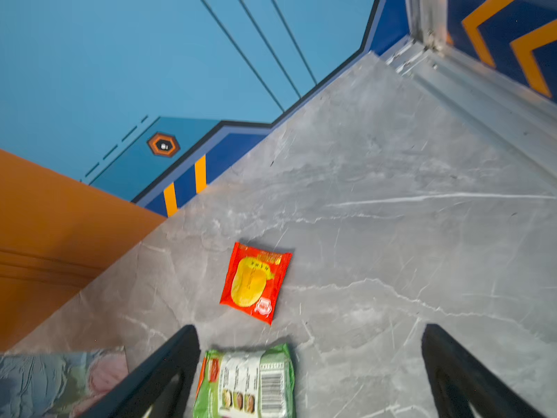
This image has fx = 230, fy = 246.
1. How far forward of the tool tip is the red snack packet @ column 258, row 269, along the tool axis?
18.7 cm
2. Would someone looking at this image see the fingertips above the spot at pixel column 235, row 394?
yes
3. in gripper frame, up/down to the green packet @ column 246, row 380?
down by 20.0 cm
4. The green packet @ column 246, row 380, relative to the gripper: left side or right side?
left
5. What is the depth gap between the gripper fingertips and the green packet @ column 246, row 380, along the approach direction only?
9.2 cm
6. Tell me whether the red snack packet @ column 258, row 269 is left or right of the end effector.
left
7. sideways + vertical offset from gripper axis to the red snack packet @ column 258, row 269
left by 7.3 cm, down by 12.9 cm
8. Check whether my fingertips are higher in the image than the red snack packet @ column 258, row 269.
no
